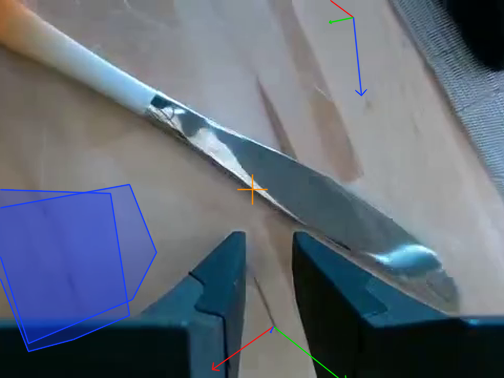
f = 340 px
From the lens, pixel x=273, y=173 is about 12 cm away.
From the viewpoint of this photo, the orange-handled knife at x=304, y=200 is 12 cm away.
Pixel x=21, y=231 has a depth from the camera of 10 cm.
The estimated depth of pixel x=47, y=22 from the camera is 11 cm.
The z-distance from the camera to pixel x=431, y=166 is 13 cm.
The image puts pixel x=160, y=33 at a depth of 12 cm.
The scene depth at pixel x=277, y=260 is 11 cm.
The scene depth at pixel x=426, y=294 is 12 cm.
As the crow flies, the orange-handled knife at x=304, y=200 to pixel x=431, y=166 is 6 cm.
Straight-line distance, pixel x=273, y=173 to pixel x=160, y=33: 6 cm.
